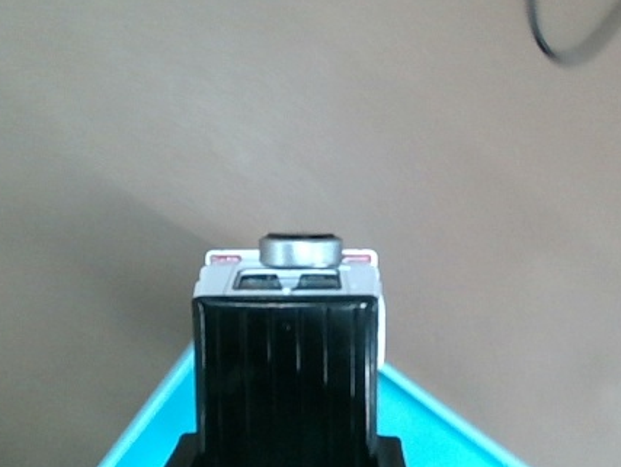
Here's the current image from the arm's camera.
camera depth of point (311, 237) ... 0.166 meters.
point (476, 134) depth value ... 0.358 meters.
point (359, 5) distance to camera ... 0.345 meters.
viewer distance to point (131, 38) ... 0.330 meters.
point (281, 210) depth from viewpoint ... 0.345 meters.
estimated depth of point (242, 101) ... 0.339 meters.
estimated depth of point (554, 224) ... 0.368 meters.
